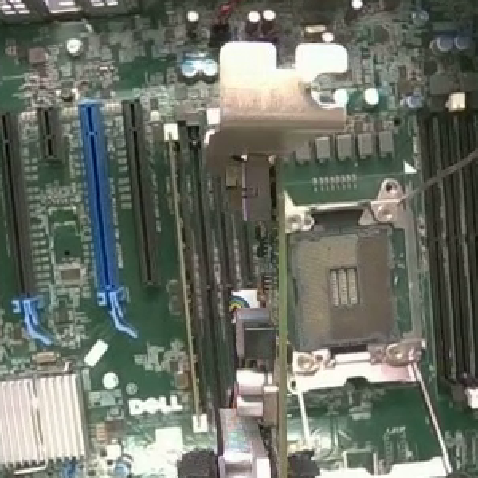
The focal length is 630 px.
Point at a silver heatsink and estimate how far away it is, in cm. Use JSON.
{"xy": [39, 424], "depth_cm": 30.7}
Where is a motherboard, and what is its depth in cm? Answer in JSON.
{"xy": [94, 281], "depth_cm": 31.1}
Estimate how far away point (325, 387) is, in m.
0.32
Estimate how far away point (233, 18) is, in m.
0.31
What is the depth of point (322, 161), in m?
0.31
